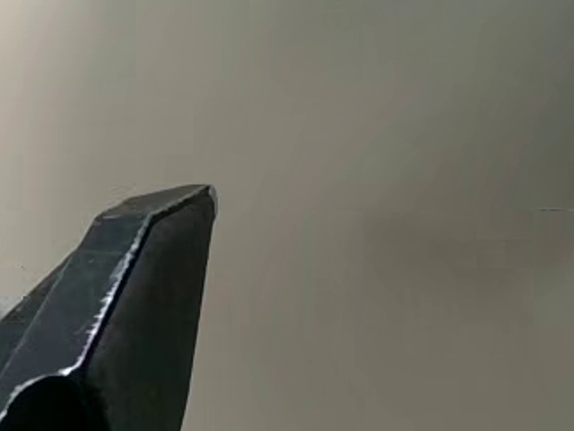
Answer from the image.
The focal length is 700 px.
How much distance separates the camera from the point at (183,222)? Answer in centimeters. Return JSON. Answer: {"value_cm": 8.6}
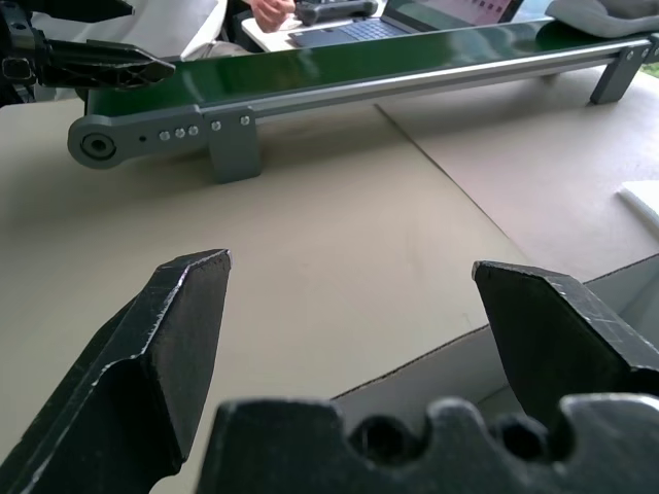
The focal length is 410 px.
How much distance separates the camera from the point at (389,238)? Answer in centimeters. Return JSON. Answer: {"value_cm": 32.3}
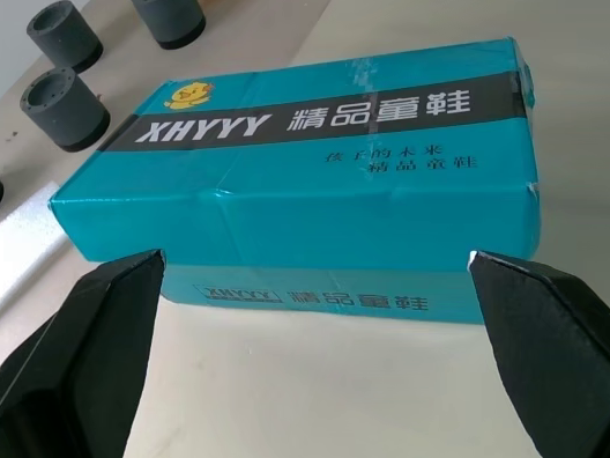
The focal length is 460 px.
How much distance separates the camera from the point at (136,330)? Answer in centimeters. Return JSON. Answer: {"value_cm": 8.2}
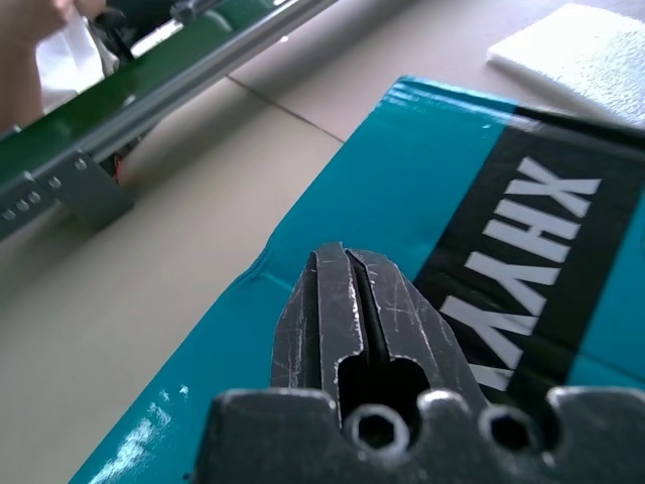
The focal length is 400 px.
How much distance separates the camera from the point at (57,160)? Answer in centimeters. Return JSON. Answer: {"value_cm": 29.5}
